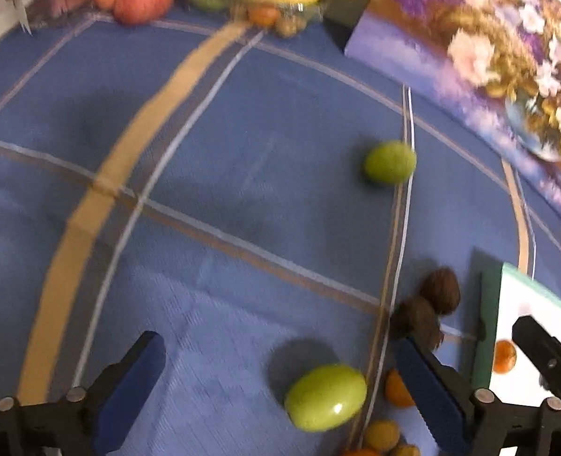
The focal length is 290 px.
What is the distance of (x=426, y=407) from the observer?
74mm

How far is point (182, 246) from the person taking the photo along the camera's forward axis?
180 millimetres

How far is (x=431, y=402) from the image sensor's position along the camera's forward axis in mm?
72

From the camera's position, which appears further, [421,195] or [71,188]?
[421,195]

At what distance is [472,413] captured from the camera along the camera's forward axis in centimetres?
5.5

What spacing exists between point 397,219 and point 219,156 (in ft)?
0.513

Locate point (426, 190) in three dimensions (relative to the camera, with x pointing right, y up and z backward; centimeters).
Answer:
(14.5, 3.9, -25.8)

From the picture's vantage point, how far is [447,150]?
296 mm

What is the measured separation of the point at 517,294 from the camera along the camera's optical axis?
0.250m

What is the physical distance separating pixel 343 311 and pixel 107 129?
234mm

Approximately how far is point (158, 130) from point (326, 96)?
0.166 meters

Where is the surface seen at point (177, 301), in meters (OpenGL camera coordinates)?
(-0.064, -0.045, -0.167)

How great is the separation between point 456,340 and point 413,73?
1.051 feet

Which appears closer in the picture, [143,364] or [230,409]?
[143,364]

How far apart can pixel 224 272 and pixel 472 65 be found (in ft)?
1.270

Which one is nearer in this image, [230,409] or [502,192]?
[230,409]

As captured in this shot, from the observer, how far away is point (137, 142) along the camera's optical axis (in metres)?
0.198

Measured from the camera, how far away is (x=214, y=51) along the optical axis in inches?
10.16

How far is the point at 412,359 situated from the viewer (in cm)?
9.0

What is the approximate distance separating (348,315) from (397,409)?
8.9cm

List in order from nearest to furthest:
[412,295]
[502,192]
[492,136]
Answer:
[412,295]
[502,192]
[492,136]

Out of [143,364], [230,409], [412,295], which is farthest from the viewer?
[412,295]

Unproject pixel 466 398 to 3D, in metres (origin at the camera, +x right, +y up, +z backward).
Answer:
(0.056, -0.049, -0.061)
